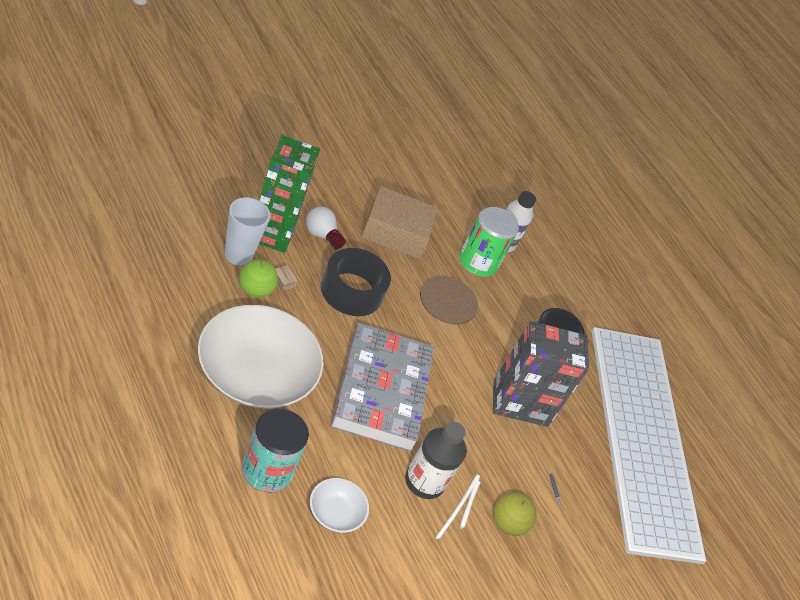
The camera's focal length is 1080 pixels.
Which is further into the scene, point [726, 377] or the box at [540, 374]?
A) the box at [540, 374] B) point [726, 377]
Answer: B
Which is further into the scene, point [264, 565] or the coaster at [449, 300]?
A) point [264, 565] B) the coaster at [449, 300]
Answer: B
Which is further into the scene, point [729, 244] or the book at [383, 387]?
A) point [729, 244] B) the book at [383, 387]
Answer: A
